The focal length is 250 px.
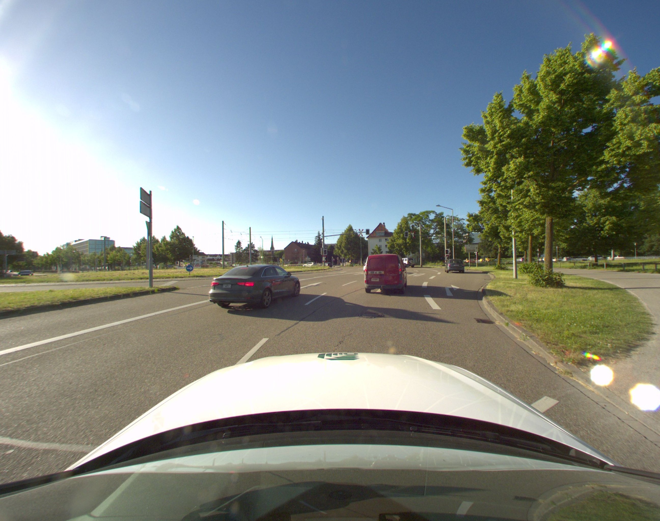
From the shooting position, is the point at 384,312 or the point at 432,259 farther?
the point at 432,259

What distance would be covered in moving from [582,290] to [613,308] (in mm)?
3961

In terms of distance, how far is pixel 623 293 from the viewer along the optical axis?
8.86 meters

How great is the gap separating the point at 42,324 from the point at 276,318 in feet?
18.6

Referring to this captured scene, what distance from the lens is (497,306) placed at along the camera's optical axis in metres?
7.11

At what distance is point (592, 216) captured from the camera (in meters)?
24.7

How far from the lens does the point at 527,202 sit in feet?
30.9

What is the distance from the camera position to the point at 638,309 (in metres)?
6.39

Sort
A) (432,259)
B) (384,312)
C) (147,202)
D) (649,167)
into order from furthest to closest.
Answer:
(432,259), (147,202), (649,167), (384,312)

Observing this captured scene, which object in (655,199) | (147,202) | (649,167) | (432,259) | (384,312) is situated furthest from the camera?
(432,259)

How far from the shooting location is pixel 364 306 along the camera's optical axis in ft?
26.4

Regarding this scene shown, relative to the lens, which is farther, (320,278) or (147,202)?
(320,278)

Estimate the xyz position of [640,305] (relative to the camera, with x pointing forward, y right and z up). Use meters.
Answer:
(6.95, 8.61, -1.28)

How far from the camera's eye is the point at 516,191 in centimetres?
1070

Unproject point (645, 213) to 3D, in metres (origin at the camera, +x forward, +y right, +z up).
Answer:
(16.69, 21.04, 3.05)

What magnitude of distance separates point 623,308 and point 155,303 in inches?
564

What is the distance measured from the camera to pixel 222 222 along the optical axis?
43390mm

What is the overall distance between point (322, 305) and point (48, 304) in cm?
876

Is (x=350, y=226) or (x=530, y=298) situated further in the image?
(x=350, y=226)

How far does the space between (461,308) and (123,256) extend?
10154 centimetres

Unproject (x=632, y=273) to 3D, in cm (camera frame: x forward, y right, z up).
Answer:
(1659, 2003, -93)

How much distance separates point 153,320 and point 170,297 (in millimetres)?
4234

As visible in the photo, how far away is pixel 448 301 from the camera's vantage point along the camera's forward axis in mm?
8905
